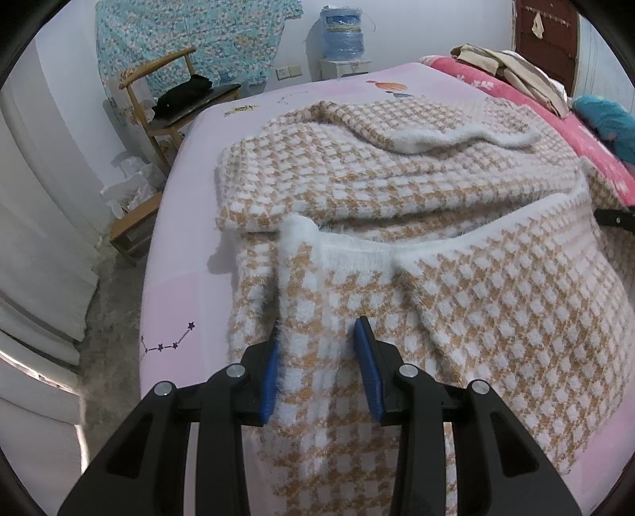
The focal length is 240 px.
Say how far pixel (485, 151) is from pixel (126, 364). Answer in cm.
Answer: Approximately 101.9 centimetres.
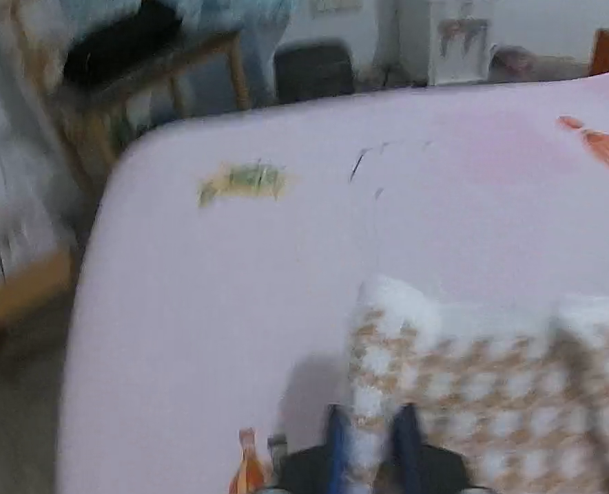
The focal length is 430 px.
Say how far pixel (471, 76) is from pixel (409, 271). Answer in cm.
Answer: Approximately 142.3 centimetres.
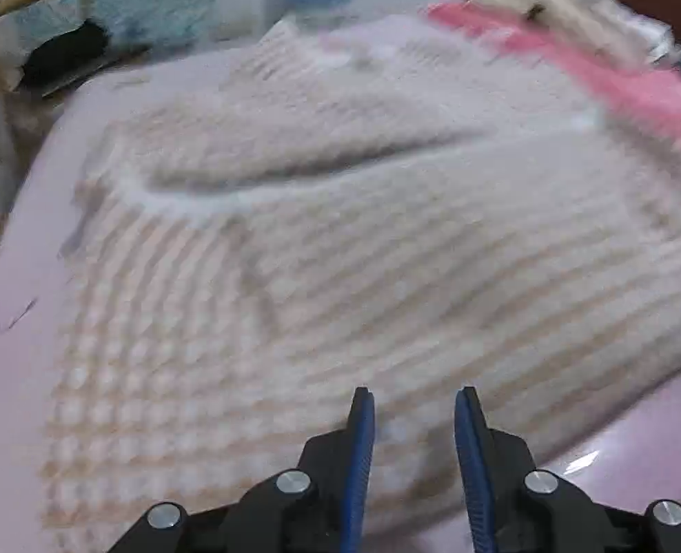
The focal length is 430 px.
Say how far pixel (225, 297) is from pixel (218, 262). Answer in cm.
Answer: Approximately 2.2 centimetres.
